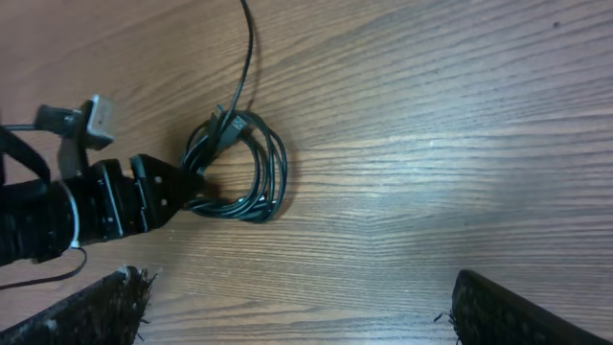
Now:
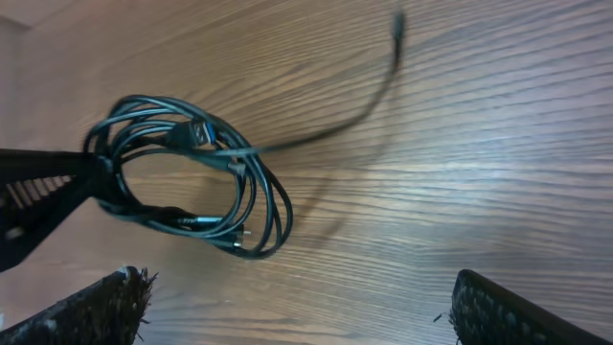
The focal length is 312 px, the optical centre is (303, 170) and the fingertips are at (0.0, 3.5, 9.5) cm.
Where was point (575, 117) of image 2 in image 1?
[491, 87]
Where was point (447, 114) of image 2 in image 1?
[386, 92]
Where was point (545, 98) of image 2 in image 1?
[466, 72]
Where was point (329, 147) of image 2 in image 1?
[280, 131]
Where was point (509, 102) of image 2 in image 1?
[438, 77]
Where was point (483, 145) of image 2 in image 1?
[419, 118]
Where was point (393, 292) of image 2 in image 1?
[348, 263]
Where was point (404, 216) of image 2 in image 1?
[354, 190]
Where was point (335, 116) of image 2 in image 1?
[284, 101]
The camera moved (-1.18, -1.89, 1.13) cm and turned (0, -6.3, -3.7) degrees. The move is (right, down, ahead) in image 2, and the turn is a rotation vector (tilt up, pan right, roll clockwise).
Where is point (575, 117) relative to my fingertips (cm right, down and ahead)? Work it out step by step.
Same point in image 1: (491, 87)
Lens distortion: small
With the camera's turn undone = (491, 87) rotated by (0, 6.3, 3.7) degrees = (547, 95)
Shift in x = 547 − 575 = -28 px
Pixels from centre = 547 − 303 = 244 px
Depth = (focal length × move right − pixels from centre × move ahead) / shift = (312 × (-1.18) − 244 × 1.13) / (-28) = (-368.16 − 275.72) / (-28) = -643.88 / (-28) = 23.0 cm
Right of the camera ≈ 20.3 cm
Down from the camera ≈ -4.0 cm
Offset = (right, down, depth) − fingertips = (20.3, -4.0, 23.0) − (0.0, 3.5, 9.5) = (20.3, -7.5, 13.5) cm
Between the fingers? no
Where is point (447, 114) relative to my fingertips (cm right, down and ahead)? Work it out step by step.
Same point in image 1: (386, 92)
Lens distortion: small
With the camera's turn undone = (386, 92) rotated by (0, 6.3, 3.7) degrees = (429, 96)
Shift in x = 429 − 447 = -18 px
Pixels from centre = 429 − 303 = 126 px
Depth = (focal length × move right − pixels from centre × move ahead) / shift = (312 × (-1.18) − 126 × 1.13) / (-18) = (-368.16 − 142.38) / (-18) = -510.54 / (-18) = 28.4 cm
Right of the camera ≈ 13.2 cm
Down from the camera ≈ -5.2 cm
Offset = (right, down, depth) − fingertips = (13.2, -5.2, 28.4) − (0.0, 3.5, 9.5) = (13.2, -8.7, 18.9) cm
Between the fingers? no
